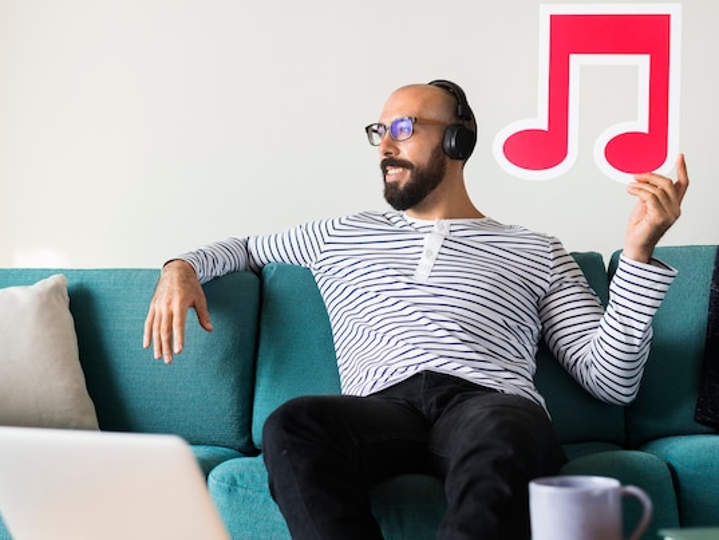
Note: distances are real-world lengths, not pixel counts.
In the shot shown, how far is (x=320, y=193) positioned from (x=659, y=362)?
45.4 inches

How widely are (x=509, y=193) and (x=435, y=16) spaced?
0.56 meters

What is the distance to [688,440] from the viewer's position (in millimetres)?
2095

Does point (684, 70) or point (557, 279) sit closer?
point (557, 279)

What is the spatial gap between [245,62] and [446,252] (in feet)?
3.78

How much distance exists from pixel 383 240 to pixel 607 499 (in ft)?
4.53

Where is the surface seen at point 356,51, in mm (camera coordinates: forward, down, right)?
(3069, -634, -8)

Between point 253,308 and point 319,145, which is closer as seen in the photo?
point 253,308

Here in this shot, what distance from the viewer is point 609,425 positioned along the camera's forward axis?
7.56ft

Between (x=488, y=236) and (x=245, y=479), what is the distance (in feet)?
2.56

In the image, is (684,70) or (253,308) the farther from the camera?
(684,70)

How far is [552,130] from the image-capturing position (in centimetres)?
304

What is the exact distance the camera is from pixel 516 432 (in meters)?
1.57

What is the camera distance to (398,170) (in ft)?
7.81

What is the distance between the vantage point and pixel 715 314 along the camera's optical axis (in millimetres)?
2330

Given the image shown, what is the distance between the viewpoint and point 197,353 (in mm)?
2341

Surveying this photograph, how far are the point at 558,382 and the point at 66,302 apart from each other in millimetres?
1113

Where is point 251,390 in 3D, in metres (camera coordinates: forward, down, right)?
(2.37, 0.27, -0.24)

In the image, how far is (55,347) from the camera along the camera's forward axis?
90.0 inches

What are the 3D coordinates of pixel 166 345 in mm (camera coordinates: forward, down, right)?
(2107, 149, -384)

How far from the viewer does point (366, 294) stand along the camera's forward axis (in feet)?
7.31
